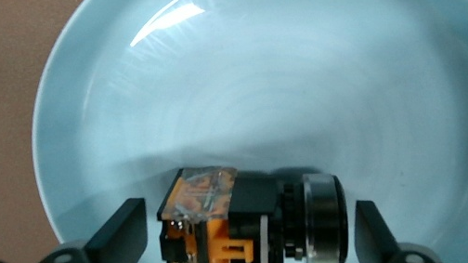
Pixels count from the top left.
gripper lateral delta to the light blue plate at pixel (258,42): 5 millimeters to the right
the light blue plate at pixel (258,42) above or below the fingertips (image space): above
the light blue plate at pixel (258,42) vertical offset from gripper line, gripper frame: 80 millimeters up
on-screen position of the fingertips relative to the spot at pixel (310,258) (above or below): above
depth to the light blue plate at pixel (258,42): 135 millimeters
